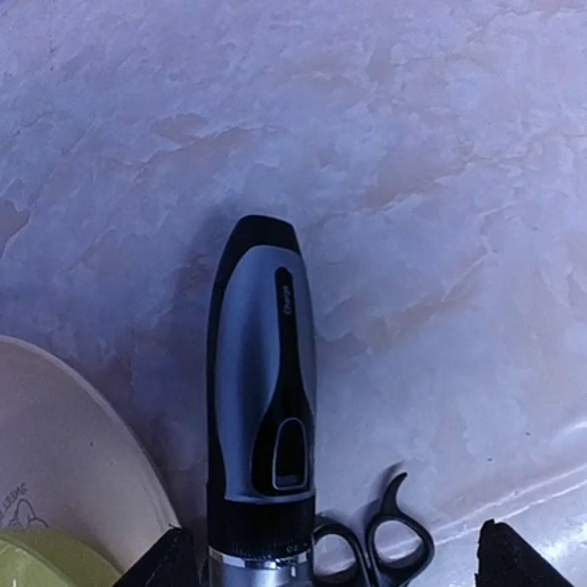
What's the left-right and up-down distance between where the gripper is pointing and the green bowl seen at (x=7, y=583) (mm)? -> left: 144 mm, down: 83 mm
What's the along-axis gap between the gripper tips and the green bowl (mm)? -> approx. 21 mm
